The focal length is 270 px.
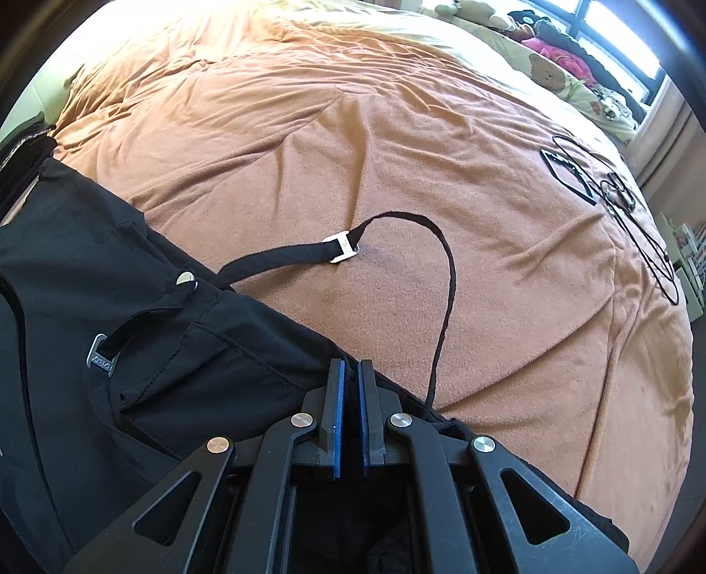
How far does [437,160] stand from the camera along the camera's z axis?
0.23m

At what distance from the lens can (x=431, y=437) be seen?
68 millimetres

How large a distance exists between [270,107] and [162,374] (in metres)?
0.30

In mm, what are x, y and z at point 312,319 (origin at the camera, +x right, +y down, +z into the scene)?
(-21, 12, 160)

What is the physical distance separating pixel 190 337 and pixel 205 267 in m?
0.05

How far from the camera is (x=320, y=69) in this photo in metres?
0.35

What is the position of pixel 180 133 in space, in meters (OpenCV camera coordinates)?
(-0.194, -0.191, 0.234)

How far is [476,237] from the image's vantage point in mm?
194

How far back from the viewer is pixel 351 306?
0.17 m

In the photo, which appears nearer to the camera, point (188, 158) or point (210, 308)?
point (210, 308)

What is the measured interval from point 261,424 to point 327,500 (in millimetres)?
47

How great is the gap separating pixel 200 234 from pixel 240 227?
1.24 inches

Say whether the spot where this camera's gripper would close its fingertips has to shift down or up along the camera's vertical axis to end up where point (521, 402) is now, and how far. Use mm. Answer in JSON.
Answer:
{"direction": "down", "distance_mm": 31}

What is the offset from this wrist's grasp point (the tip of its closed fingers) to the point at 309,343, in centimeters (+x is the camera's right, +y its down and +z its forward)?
(-2.0, -1.5, 0.5)

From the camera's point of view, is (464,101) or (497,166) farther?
(464,101)

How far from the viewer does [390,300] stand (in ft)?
0.56

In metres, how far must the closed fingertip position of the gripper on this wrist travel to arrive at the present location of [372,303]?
0.05

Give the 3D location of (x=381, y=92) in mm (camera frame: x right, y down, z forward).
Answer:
(47, -288, 304)

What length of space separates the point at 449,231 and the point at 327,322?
0.11 metres

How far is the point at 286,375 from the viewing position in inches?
4.92

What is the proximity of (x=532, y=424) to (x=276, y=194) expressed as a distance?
24.9cm

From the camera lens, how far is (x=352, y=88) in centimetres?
30.2

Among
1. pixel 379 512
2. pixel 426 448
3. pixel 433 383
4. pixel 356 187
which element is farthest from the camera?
pixel 356 187

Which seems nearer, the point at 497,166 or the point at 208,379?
the point at 208,379

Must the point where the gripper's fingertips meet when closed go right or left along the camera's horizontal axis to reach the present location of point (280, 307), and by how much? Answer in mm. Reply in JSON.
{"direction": "left", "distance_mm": 41}

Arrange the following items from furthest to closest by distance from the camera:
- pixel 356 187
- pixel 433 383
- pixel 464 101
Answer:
1. pixel 464 101
2. pixel 356 187
3. pixel 433 383

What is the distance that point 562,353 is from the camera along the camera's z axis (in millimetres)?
159
